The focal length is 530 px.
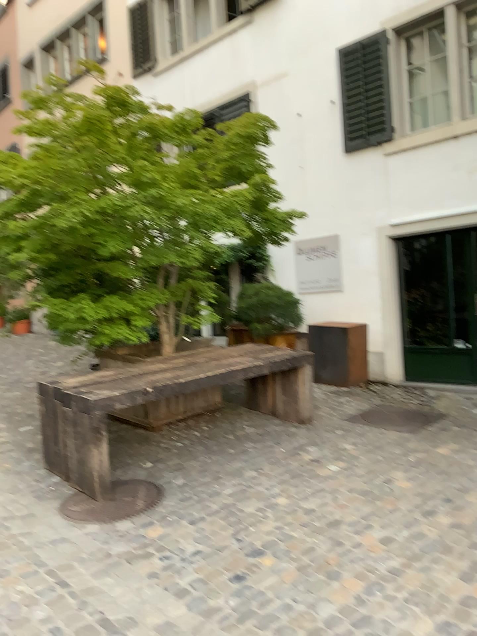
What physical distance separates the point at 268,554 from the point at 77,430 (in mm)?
1745

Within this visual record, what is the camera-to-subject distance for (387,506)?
11.3 feet

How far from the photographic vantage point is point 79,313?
4.52 metres

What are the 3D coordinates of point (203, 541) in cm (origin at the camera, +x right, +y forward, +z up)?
(-21, 312, -133)

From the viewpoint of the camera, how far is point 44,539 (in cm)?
322

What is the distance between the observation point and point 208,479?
158 inches

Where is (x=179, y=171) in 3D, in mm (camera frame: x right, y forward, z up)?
(-522, 4566, 1246)

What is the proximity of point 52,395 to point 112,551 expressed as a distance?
1.55 m

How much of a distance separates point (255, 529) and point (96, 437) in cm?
133

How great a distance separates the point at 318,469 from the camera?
414 centimetres

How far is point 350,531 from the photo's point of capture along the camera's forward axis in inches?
124

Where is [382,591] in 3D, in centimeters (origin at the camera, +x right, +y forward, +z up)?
(69, 256, -133)

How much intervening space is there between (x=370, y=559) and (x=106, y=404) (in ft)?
6.77

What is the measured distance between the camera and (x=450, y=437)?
4789mm

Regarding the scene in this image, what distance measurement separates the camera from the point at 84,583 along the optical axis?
2725 millimetres

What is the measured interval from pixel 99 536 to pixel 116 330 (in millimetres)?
1989

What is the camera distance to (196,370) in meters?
4.62
